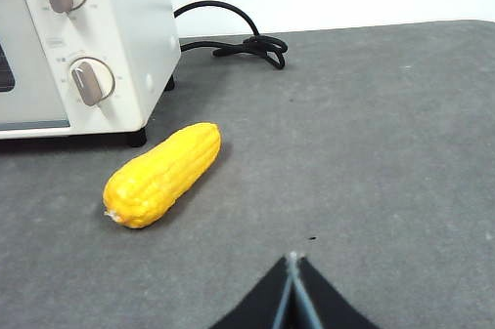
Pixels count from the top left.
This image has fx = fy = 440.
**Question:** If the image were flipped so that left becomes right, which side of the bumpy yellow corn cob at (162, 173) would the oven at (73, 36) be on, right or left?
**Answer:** right

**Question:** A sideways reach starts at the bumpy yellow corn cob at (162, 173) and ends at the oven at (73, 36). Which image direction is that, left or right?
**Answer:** left

